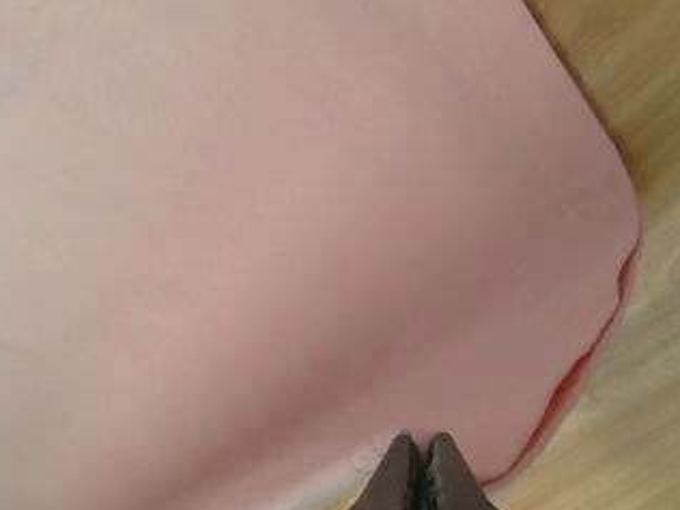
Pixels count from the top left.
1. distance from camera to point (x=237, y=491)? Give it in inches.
About 15.7 in
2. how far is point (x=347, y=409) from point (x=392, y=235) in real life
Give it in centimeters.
About 8.5 cm
